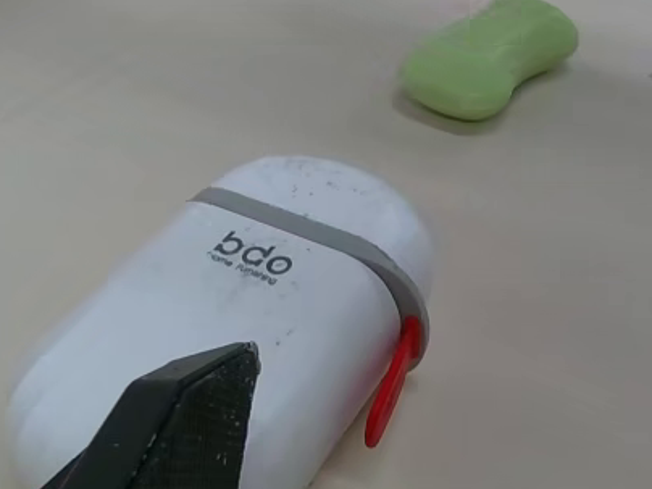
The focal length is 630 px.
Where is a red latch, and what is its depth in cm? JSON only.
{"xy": [409, 346], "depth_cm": 15.0}
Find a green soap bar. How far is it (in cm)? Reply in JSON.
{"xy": [467, 70], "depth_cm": 24.2}
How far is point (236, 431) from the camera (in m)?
0.094
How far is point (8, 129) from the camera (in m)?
0.247
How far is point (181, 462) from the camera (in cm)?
7.1
